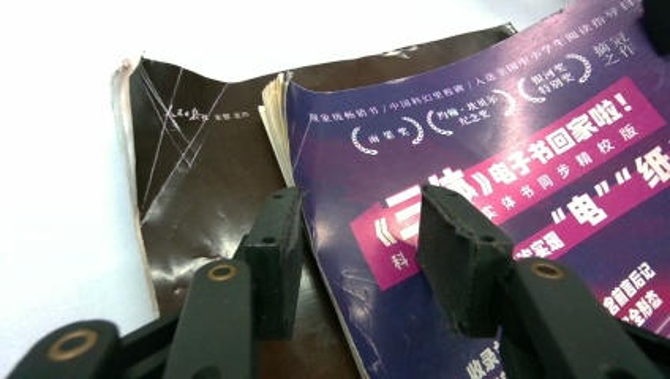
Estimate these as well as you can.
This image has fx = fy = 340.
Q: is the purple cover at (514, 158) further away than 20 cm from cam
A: No.
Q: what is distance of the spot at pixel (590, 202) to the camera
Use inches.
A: 4.4 in.
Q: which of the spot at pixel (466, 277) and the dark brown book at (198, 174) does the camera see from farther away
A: The dark brown book at (198, 174).
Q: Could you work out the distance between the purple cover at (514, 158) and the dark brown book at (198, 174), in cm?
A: 11.2 cm.
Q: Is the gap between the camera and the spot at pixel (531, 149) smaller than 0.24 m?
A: Yes.
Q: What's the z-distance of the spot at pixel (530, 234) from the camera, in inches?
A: 4.1 in.
